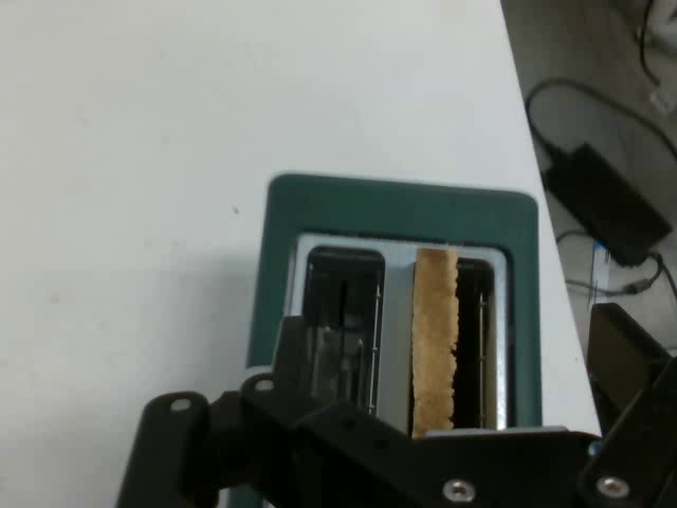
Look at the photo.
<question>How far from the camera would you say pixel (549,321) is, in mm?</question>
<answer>around 455 millimetres</answer>
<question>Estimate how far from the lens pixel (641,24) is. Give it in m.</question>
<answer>around 1.33 metres</answer>
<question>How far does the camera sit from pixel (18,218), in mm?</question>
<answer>around 476 millimetres</answer>
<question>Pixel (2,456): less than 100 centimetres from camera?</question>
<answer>yes</answer>
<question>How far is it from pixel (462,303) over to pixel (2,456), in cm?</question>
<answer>around 32 centimetres</answer>
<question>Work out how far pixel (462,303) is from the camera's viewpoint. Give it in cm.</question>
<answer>around 30 centimetres</answer>
